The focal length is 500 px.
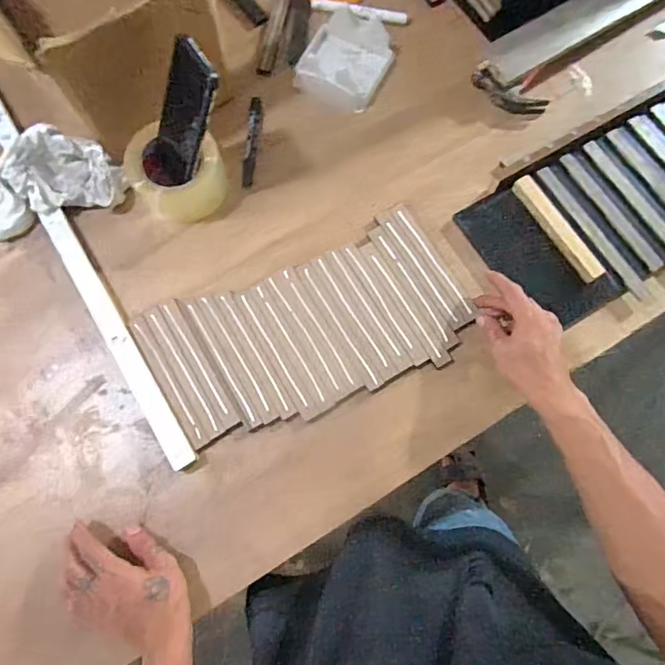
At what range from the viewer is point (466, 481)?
1.386 meters

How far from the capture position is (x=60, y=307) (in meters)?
0.632

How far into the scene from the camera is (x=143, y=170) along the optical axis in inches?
24.54

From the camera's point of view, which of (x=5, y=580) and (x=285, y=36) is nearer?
(x=5, y=580)

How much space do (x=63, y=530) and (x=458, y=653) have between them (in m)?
0.437

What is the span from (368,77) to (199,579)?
662mm

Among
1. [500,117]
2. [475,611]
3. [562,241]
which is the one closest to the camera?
[475,611]

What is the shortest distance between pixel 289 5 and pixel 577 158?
460 millimetres

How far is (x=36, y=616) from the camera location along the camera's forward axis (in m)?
0.512

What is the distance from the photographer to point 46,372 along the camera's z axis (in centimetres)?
60.6

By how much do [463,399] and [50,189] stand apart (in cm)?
56.0

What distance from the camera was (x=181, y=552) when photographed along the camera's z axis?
0.536 meters

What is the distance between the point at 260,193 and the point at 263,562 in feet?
1.478

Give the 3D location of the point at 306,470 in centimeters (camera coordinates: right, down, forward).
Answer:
(-2.9, 15.3, 55.7)

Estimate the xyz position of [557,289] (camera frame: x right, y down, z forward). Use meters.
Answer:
(0.272, -0.052, 0.604)

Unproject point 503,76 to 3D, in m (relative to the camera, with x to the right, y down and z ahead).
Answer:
(0.225, -0.336, 0.661)

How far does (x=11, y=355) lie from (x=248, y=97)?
0.443 meters

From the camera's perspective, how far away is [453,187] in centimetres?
64.8

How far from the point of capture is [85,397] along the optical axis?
0.596 m

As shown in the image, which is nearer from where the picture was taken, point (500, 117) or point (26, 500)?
point (26, 500)

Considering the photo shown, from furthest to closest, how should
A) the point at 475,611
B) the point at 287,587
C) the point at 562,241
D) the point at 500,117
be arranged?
the point at 500,117 > the point at 562,241 > the point at 287,587 > the point at 475,611

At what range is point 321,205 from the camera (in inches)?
25.97

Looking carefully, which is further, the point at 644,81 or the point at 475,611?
the point at 644,81
